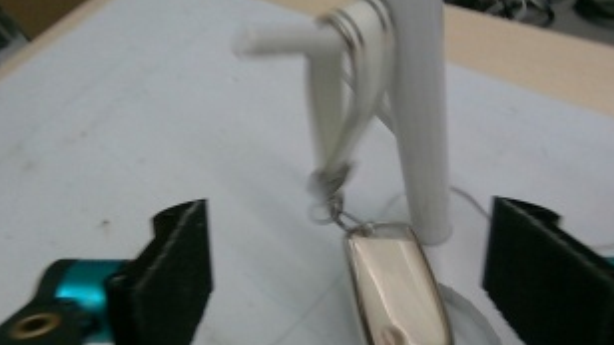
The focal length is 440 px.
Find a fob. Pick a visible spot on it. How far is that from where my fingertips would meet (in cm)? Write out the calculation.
Where the fingertips would meet: pixel (336, 236), depth ≈ 11.2 cm
Fob: pixel (403, 320), depth ≈ 18.6 cm
Ahead = object depth − fingertip depth = 18.6 − 11.2 = 7.4 cm
Right of the fingertips ≈ 3.5 cm
Down from the fingertips ≈ 4.0 cm
Distance = √(ahead² + right² + down²) = √(7.4² + 3.5² + 4.0²) = 9.1 cm
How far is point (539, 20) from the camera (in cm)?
125.9
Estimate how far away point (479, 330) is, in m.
0.20
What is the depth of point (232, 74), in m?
0.37
